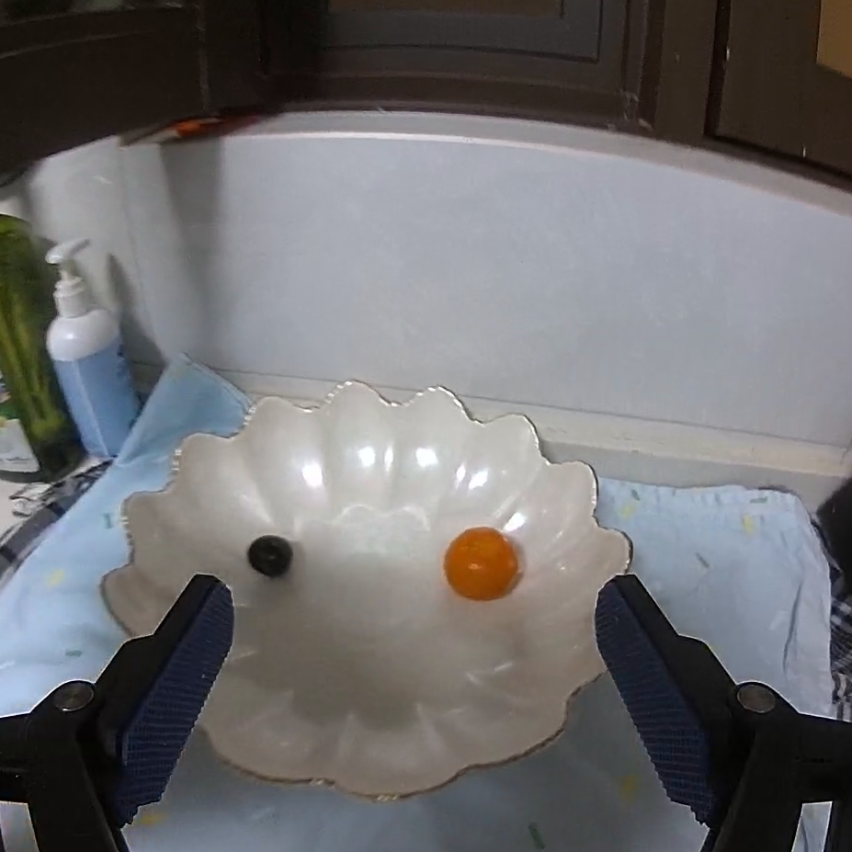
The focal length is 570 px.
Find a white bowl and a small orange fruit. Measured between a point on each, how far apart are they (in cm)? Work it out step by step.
White bowl: pixel (362, 675), depth ~ 28.9 cm
Small orange fruit: pixel (480, 563), depth ~ 31.6 cm
Offset in the image plane ~ 8.8 cm
Depth offset = 31.6 - 28.9 = 2.7 cm
Straight-line distance = sqrt(offset in the image plane**2 + depth offset**2) = sqrt(8.8**2 + 2.7**2) = 9.2 cm
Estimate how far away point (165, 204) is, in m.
0.357
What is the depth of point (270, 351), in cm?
41.9
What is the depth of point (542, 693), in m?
0.245
